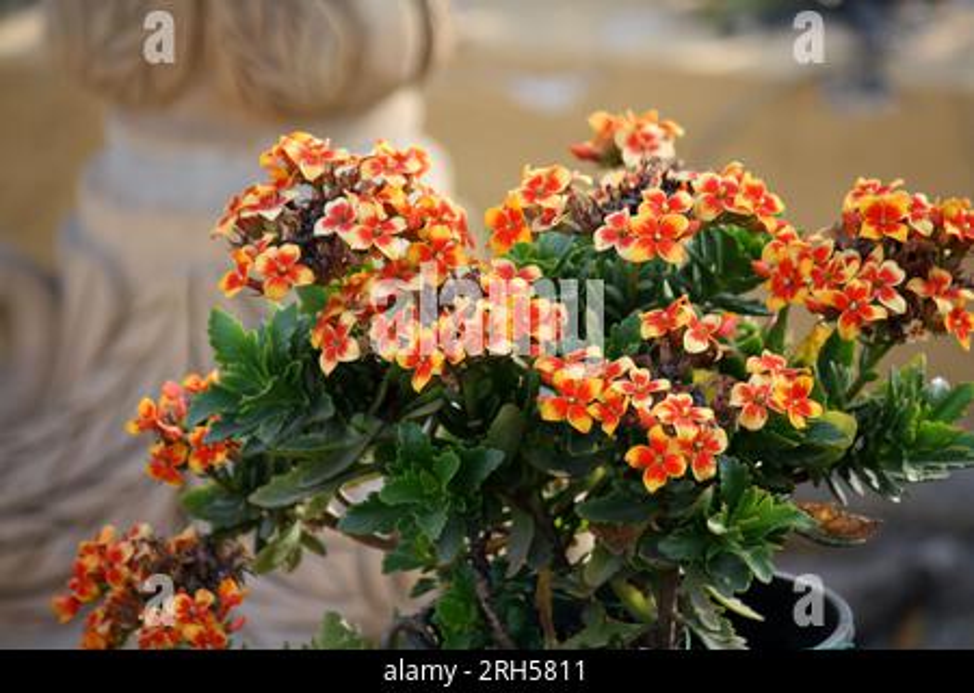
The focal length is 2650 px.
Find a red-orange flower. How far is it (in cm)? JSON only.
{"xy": [656, 239], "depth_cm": 66.6}
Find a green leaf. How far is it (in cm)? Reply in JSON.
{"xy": [314, 473], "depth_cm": 68.3}
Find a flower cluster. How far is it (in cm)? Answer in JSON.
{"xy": [633, 200], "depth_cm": 69.0}
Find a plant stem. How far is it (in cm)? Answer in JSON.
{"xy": [485, 594], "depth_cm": 70.6}
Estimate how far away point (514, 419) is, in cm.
66.9
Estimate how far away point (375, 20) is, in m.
0.95
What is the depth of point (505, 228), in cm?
68.3
